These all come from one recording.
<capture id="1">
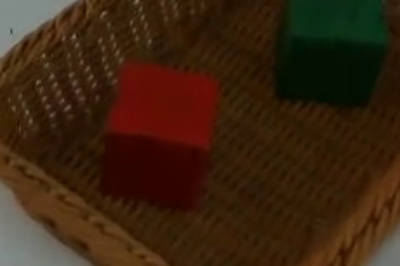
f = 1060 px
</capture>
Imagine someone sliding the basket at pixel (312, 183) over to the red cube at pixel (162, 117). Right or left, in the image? Left.
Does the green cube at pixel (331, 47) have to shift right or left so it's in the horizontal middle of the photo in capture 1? Left.
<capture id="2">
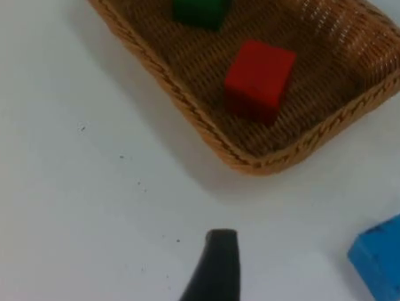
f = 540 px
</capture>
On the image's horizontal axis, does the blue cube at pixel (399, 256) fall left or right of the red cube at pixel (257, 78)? Right.
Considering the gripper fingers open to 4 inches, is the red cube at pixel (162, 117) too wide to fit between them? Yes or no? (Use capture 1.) No.
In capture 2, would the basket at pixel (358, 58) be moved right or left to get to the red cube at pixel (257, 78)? Left.
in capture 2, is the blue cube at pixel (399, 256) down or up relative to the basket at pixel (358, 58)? Down.
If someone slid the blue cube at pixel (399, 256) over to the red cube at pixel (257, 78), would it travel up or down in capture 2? Up.
